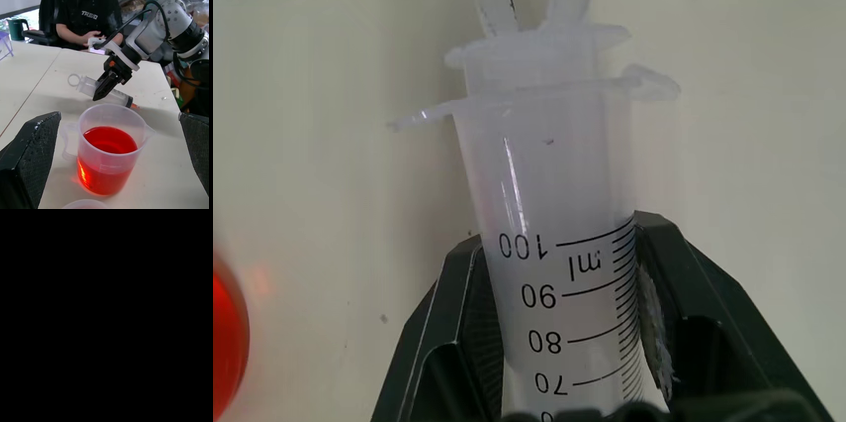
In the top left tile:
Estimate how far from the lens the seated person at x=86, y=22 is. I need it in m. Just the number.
1.035
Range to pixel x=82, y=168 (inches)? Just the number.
9.0
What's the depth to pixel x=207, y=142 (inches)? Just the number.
2.9
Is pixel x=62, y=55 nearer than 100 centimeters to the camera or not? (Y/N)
Y
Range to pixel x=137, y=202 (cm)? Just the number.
25.4
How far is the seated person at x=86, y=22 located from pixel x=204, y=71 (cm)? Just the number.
87.9
